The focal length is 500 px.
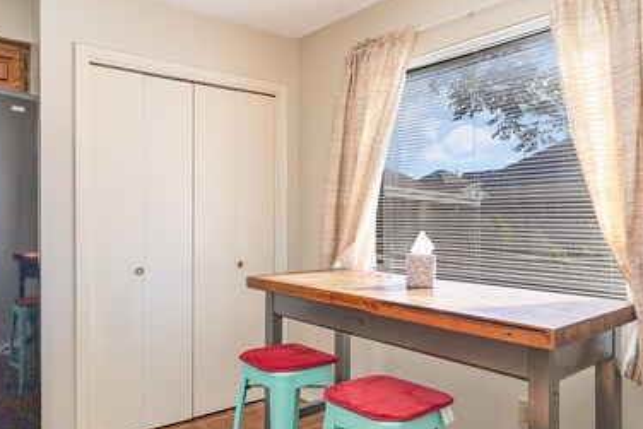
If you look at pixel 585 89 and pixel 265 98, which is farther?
pixel 265 98

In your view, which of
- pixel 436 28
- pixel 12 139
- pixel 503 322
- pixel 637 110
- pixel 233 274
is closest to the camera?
pixel 503 322

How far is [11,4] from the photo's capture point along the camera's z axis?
107 inches

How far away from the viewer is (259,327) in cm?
345

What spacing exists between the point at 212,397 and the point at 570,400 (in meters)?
2.10

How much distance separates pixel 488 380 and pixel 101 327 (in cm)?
206

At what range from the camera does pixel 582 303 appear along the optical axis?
1.76 m

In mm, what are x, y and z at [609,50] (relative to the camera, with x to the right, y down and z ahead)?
(1057, -603, 1915)

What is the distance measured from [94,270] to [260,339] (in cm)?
123

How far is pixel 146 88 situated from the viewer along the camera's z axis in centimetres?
296

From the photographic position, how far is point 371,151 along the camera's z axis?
114 inches

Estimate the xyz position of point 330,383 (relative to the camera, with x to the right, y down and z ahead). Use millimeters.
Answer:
(37, 729, 2156)

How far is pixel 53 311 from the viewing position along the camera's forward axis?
2559mm

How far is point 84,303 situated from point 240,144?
1.39 meters

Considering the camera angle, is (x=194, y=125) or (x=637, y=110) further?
(x=194, y=125)

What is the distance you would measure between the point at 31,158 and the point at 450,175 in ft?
6.82

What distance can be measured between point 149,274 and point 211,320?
525mm

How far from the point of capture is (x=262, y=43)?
3.47m

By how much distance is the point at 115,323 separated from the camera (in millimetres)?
2827

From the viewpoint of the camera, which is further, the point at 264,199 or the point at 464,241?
the point at 264,199

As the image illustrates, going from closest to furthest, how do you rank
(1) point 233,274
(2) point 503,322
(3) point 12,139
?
(2) point 503,322 → (3) point 12,139 → (1) point 233,274

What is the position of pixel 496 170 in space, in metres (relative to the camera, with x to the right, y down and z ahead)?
(0.84, -0.21, 2.48)

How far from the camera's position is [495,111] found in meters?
2.50
